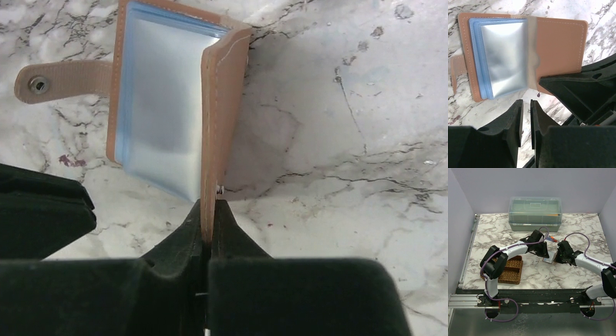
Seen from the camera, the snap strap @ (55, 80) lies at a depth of 155 mm.
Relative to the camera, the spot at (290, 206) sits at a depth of 173 mm.
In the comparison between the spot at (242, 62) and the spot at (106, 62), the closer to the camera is the spot at (242, 62).
